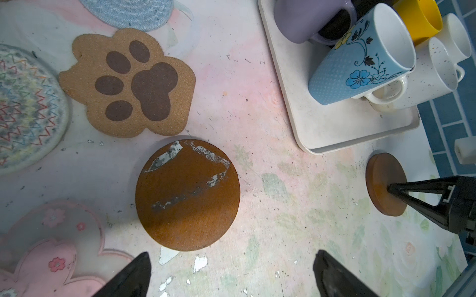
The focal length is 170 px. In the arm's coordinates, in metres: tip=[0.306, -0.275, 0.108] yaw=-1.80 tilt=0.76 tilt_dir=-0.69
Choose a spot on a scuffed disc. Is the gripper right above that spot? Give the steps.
Scuffed disc: pixel (187, 195)
Going straight down, the gripper lands at: (197, 230)
Gap right in the image ≈ -0.012 m
Gap up in the image ≈ 0.033 m
Image right, in the arm's axes = (cos(yaw), sin(yaw)) = (cos(-1.80), sin(-1.80)) = (-0.227, -0.974)
Image up, in the arm's axes = (-sin(yaw), cos(yaw)) = (0.974, -0.227)
Move = gap right × image right + gap up × image up = -0.012 × (-0.227, -0.974) + 0.033 × (0.974, -0.227) = (0.035, 0.004) m
New position = tip + move = (0.306, -0.275) + (0.035, 0.004) = (0.341, -0.271) m
Distance to move = √(0.035² + 0.004²) = 0.035 m
Lined up (within 0.02 m)? 0.035 ≥ 0.02, so no
